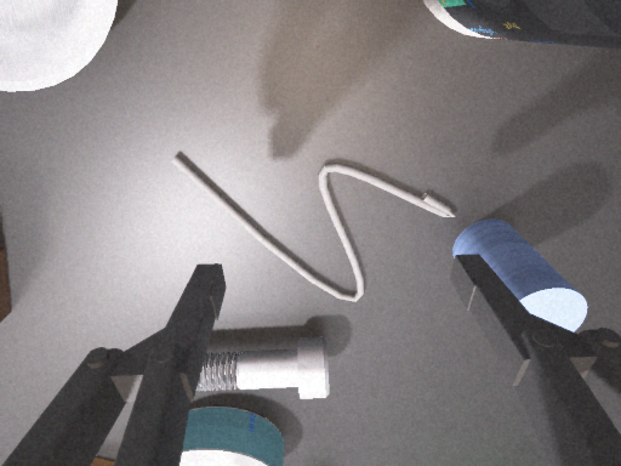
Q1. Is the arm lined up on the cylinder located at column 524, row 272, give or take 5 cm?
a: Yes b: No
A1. b

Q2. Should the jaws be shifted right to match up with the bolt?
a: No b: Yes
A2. a

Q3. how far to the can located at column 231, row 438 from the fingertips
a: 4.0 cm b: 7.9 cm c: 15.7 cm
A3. c

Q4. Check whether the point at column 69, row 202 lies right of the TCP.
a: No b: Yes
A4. a

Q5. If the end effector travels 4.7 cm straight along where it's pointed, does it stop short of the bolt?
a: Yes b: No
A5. b

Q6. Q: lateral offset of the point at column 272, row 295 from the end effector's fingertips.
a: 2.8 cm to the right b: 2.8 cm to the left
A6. b

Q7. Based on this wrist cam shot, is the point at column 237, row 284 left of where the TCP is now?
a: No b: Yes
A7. b

